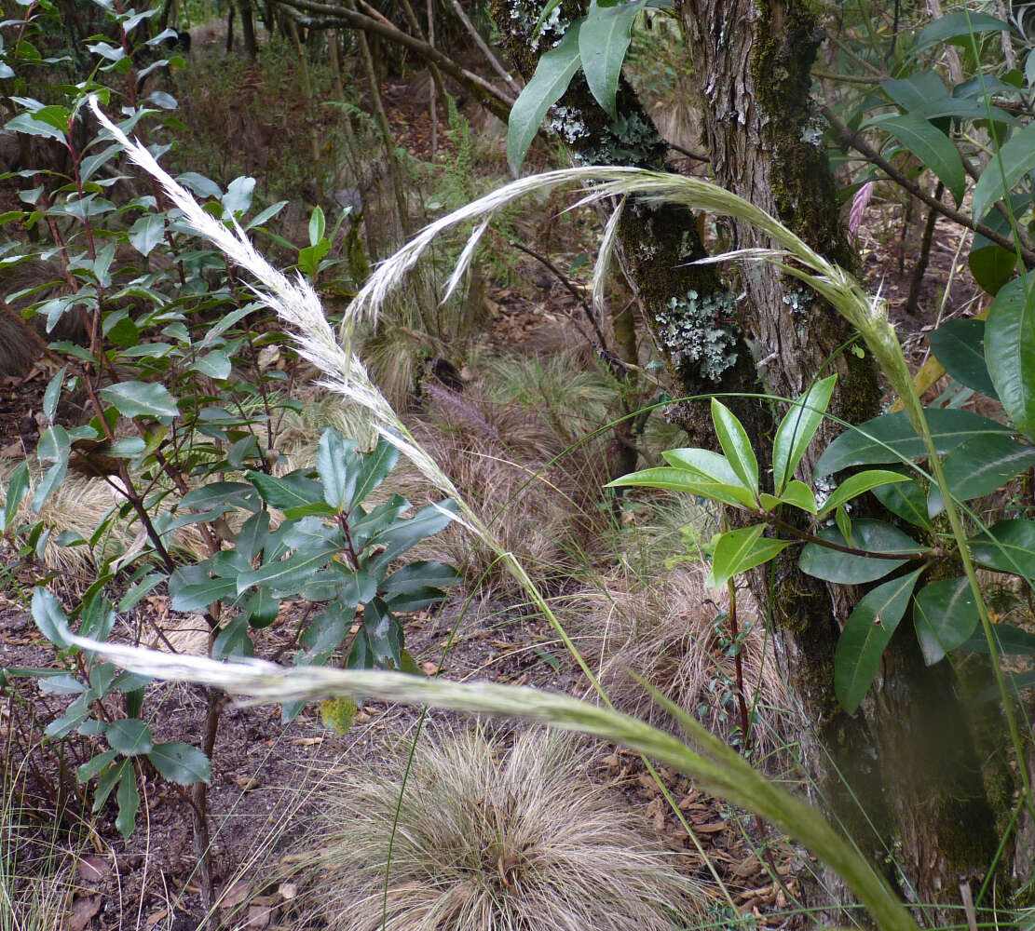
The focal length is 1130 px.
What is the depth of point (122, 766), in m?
1.23
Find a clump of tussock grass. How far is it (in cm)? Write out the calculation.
Location: (682, 653)
Opposite edges: (578, 590), (788, 723)
Apparent span = √((788 − 578)² + (723 − 590)²) = 249 px
Actual span ≈ 37.8 cm
Depth = focal length × actual span ÷ apparent span = 1130 × 37.8 ÷ 249 = 171.5 cm
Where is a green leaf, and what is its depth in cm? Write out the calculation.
Location: (903, 438)
Opposite edges: (820, 456), (1008, 427)
Apparent span = √((1008 − 820)² + (456 − 427)²) = 190 px
Actual span ≈ 14.5 cm
Depth = focal length × actual span ÷ apparent span = 1130 × 14.5 ÷ 190 = 86.2 cm
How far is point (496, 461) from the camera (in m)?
2.35
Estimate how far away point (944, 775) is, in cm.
98.2
